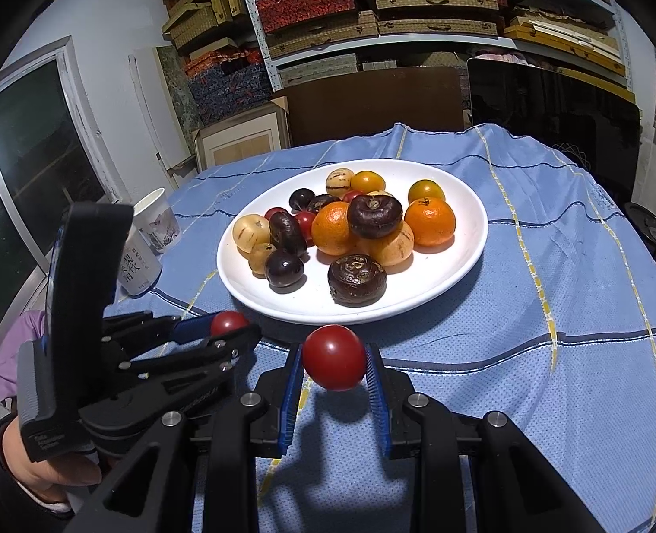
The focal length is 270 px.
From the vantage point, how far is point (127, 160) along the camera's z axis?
1.029 meters

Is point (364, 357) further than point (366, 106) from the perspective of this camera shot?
No

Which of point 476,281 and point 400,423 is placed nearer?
point 400,423

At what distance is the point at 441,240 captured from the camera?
0.204 metres

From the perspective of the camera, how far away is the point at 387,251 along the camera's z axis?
0.195 meters

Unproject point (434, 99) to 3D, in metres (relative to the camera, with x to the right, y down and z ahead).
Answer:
(0.457, -0.743, 0.930)

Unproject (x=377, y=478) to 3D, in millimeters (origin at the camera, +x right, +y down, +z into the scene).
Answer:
(26, 113, 107)

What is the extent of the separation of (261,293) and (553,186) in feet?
1.274

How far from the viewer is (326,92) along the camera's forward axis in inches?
41.76

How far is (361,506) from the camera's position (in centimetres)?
9.6

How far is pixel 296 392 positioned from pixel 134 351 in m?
0.131

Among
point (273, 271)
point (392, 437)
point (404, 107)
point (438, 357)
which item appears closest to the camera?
point (392, 437)

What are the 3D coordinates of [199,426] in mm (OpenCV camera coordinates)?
(-41, 49, 65)

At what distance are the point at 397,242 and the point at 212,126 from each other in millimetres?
1534

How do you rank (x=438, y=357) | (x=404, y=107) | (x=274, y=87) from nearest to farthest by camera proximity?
(x=438, y=357), (x=404, y=107), (x=274, y=87)

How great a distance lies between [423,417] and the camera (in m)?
0.065

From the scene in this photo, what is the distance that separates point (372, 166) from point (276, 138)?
3.515ft

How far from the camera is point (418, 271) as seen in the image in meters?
0.203

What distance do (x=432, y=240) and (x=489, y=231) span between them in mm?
78

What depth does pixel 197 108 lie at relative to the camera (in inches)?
52.72

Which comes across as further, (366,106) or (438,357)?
(366,106)

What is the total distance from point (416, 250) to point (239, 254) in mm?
171

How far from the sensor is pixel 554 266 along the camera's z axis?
15.4 cm
